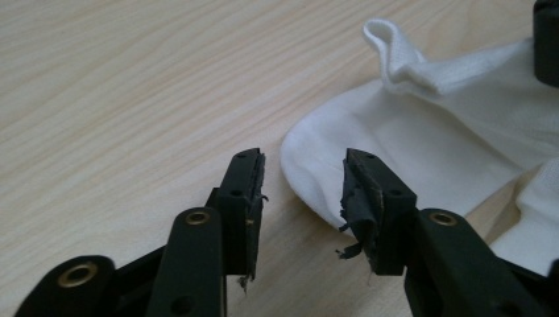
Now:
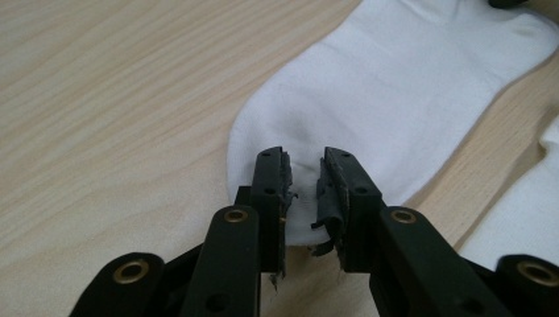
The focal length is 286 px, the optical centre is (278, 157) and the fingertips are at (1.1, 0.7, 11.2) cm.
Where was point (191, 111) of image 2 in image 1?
[186, 158]
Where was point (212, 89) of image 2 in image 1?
[207, 136]
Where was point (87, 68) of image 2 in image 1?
[87, 109]
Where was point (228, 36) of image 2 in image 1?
[225, 83]
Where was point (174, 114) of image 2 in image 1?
[169, 160]
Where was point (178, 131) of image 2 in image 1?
[172, 178]
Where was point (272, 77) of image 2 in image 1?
[267, 127]
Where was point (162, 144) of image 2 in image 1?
[156, 191]
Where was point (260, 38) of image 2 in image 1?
[255, 87]
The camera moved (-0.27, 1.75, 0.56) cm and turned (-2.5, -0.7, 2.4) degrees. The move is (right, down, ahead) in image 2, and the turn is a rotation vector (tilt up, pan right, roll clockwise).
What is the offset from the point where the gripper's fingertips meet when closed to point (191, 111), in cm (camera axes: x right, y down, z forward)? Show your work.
Same point in image 1: (186, 158)
Lens distortion: small
Without the rotation = (186, 158) rotated by (2.5, 0.7, -2.4) degrees = (190, 149)
Shift in y = 149 - 111 = 38 px
Pixels from centre = 149 - 157 = -8 px
Depth = (focal length * move down - pixels from centre * move ahead) / shift = (286 * 1.75 - (-8) * 0.56) / 38 = (500.5 - (-4.48)) / 38 = 504.98 / 38 = 13.3 cm
Right of the camera = (x - centre x) * depth / focal length = (191 - 278) * 13.3 / 286 = -4.0 cm
Down from the camera = (y - centre y) * depth / focal length = (111 - 157) * 13.3 / 286 = -2.1 cm
Offset = (right, down, depth) - fingertips = (-4.0, -2.1, 13.3) - (1.1, 0.7, 11.2) = (-5.1, -2.8, 2.1) cm
Is that point where the fingertips would close? no
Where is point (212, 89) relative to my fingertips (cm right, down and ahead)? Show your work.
Same point in image 1: (207, 136)
Lens distortion: small
Without the rotation = (207, 136) rotated by (2.5, 0.7, -2.4) degrees = (209, 126)
Shift in y = 126 - 89 = 37 px
Pixels from centre = 126 - 157 = -31 px
Depth = (focal length * move down - pixels from centre * move ahead) / shift = (286 * 1.75 - (-31) * 0.56) / 37 = (500.5 - (-17.36)) / 37 = 517.86 / 37 = 14.0 cm
Right of the camera = (x - centre x) * depth / focal length = (212 - 278) * 14.0 / 286 = -3.2 cm
Down from the camera = (y - centre y) * depth / focal length = (89 - 157) * 14.0 / 286 = -3.3 cm
Offset = (right, down, depth) - fingertips = (-3.2, -3.3, 14.0) - (1.1, 0.7, 11.2) = (-4.3, -4.0, 2.8) cm
Is that point where the fingertips would close? no
